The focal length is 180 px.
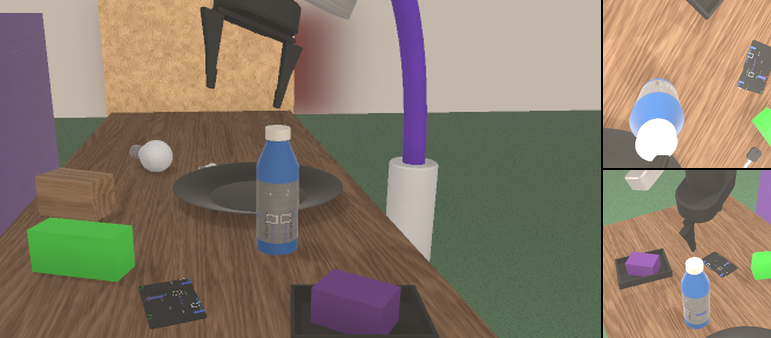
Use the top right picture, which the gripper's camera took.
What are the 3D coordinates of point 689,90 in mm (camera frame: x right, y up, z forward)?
(7, -10, 295)

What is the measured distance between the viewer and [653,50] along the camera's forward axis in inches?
10.91

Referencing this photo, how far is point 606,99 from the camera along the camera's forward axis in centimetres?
28.3

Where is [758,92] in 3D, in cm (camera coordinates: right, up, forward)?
(13.1, -1.5, 31.1)

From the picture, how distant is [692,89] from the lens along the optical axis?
296mm

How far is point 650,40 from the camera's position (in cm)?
27.4

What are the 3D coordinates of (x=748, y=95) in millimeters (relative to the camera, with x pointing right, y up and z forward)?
(111, -20, 310)

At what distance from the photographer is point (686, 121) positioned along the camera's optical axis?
0.999 ft

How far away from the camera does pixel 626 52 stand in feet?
0.898

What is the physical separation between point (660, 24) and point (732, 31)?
111 millimetres

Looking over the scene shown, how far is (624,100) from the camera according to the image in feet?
0.938

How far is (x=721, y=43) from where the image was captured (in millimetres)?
287

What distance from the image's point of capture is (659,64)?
28.2 cm
